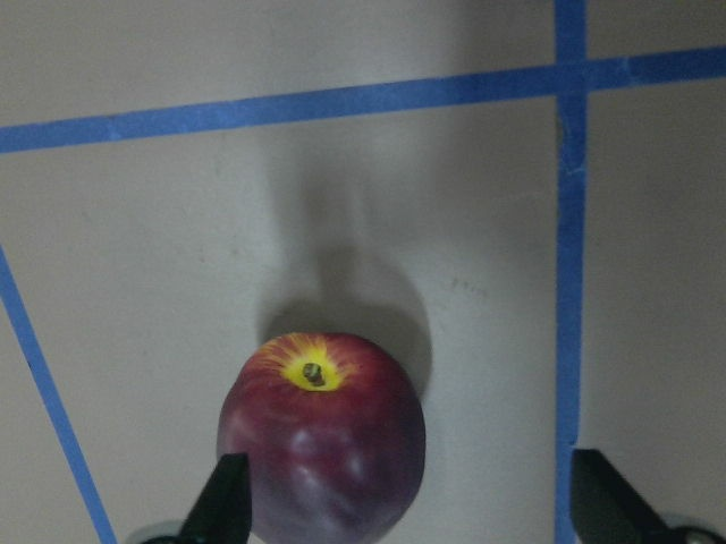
* **pixel of the maroon apple:** (320, 436)
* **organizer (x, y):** Not in this picture
* **the spot at (458, 298) depth estimate:** 20.1 centimeters
